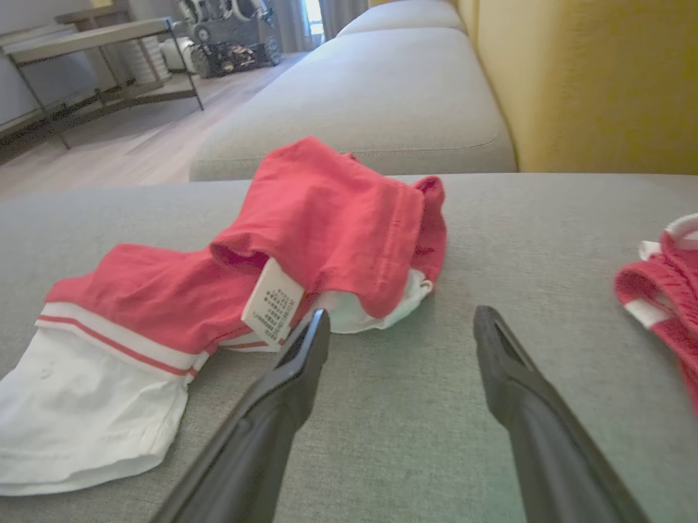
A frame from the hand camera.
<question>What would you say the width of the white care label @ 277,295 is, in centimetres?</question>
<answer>2.1</answer>
